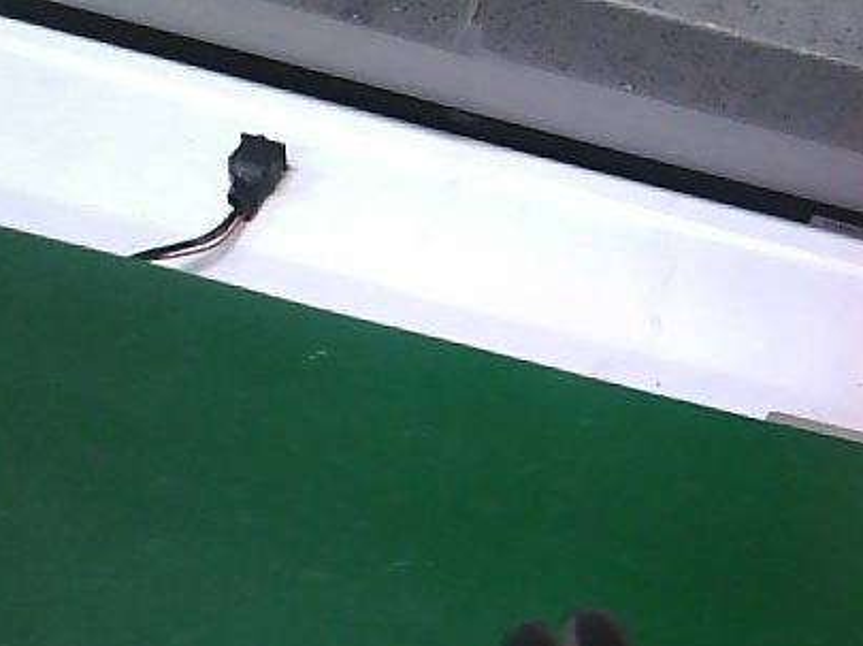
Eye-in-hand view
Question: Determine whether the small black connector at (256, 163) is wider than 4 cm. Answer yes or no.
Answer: No

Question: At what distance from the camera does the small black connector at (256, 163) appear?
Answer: 46.9 cm, roughly.

